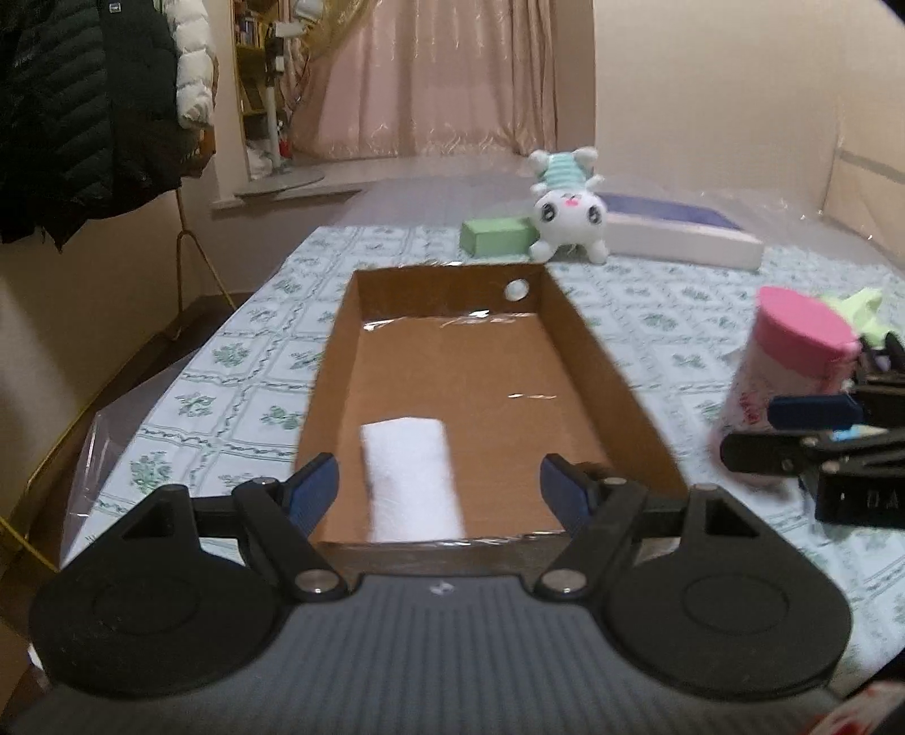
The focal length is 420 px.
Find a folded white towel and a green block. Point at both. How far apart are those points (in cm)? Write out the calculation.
Folded white towel: pixel (410, 478), depth ≈ 25.9 cm
Green block: pixel (498, 235), depth ≈ 65.6 cm
Difference across the image ≈ 29.4 cm
Depth difference = 65.6 − 25.9 = 39.7 cm
Total distance = √(difference across the image² + depth difference²) = √(29.4² + 39.7²) = 49.4 cm
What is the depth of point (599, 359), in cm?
31.5
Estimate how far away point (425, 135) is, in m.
1.995
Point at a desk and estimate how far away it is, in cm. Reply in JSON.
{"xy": [255, 362], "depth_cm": 41.5}
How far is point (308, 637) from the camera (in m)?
0.045
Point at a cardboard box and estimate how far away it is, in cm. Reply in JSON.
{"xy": [594, 362], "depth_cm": 32.4}
